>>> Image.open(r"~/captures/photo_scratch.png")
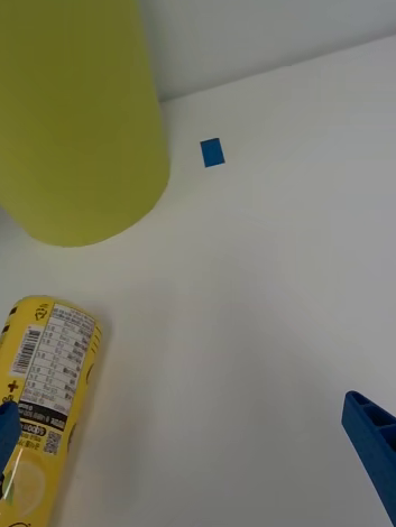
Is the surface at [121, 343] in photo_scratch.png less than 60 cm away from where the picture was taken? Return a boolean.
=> true
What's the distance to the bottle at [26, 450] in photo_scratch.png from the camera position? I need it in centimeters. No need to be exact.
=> 23 cm
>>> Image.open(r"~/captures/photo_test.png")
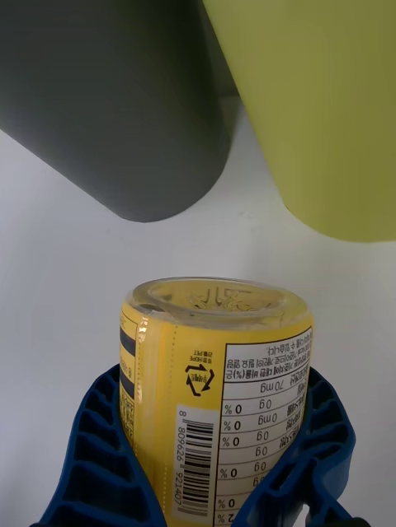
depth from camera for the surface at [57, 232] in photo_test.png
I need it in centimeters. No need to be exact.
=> 38 cm
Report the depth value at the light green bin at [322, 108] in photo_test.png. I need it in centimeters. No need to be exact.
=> 14 cm
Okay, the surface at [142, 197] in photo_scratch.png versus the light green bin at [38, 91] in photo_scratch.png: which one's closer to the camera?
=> the light green bin at [38, 91] in photo_scratch.png
